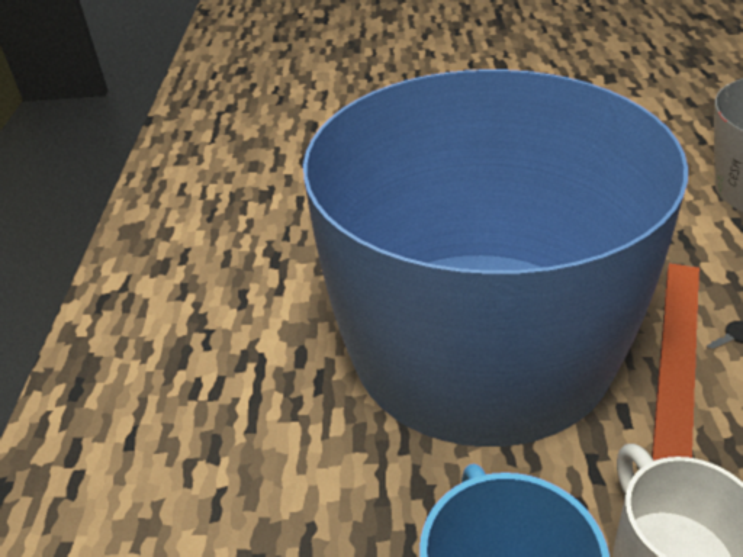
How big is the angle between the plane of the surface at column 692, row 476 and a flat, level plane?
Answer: About 89 degrees.
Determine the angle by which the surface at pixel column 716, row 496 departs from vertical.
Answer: About 1 degree.
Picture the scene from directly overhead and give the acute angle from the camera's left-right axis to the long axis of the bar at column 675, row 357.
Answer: About 71 degrees.
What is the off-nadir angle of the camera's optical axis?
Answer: About 49 degrees.
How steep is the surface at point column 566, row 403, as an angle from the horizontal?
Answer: About 80 degrees.
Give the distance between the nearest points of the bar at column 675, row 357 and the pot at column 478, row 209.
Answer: About 3.0 cm.
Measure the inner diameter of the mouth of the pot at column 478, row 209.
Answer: About 24.5 cm.
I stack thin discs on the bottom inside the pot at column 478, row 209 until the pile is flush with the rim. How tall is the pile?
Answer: About 17.4 cm.
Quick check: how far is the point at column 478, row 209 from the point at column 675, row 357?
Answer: About 20.6 cm.
